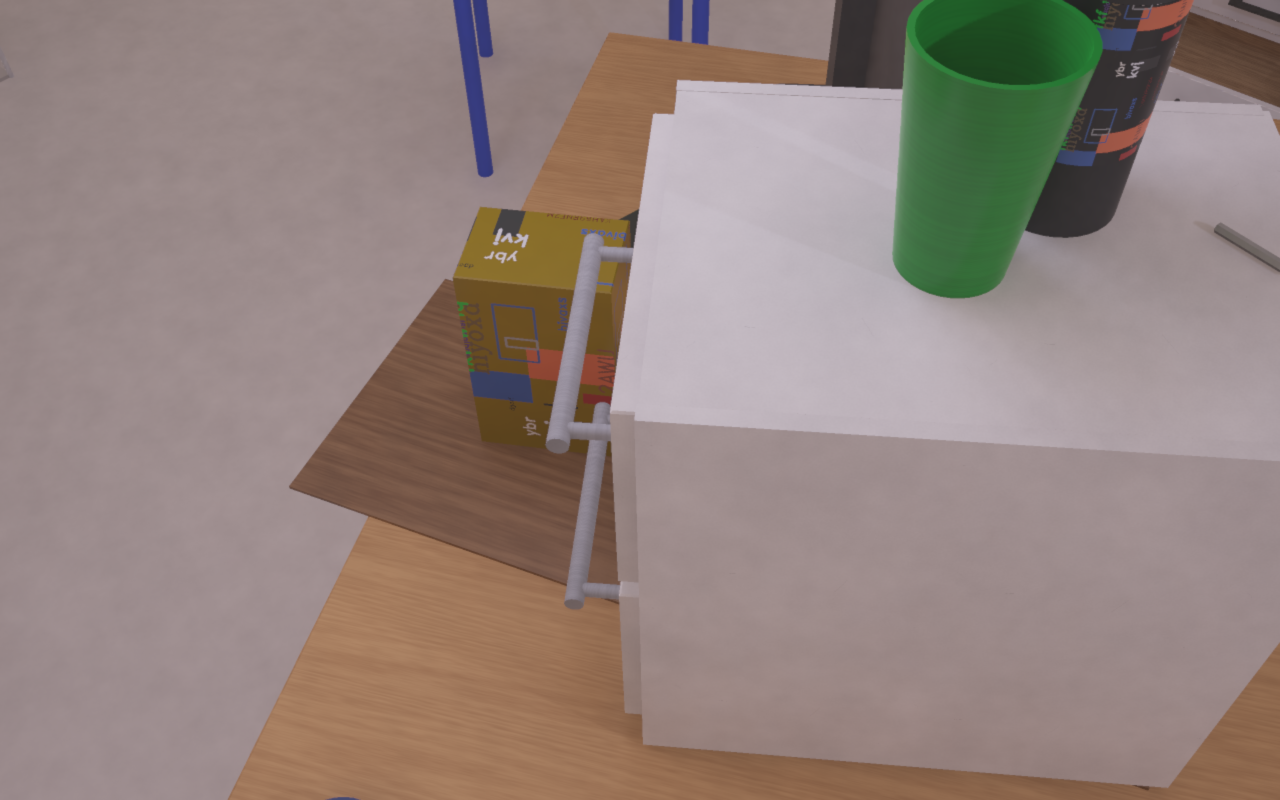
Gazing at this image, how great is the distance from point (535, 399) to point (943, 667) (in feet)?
1.065

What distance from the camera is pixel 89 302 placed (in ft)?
6.351

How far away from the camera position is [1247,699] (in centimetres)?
70.1

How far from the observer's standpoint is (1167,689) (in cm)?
58.4

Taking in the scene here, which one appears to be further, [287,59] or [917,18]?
[287,59]

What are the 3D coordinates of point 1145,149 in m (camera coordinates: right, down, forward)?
(0.244, -0.121, 0.578)

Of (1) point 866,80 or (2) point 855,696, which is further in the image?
(1) point 866,80

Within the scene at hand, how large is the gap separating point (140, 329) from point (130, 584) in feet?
1.600

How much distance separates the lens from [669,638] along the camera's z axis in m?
0.592

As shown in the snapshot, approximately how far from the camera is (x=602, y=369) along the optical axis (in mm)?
757

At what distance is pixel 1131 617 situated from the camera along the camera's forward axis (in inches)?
21.25

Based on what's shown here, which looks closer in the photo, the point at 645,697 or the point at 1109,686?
the point at 1109,686

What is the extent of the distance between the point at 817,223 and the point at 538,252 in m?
0.233

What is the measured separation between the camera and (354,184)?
2.126m

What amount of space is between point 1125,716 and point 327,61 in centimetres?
214.5

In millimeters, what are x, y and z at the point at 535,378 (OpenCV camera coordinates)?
(-68, -14, 774)

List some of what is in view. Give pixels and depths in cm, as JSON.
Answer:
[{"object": "box", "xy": [531, 319], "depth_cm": 73.3}]

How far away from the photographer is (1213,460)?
17.88 inches
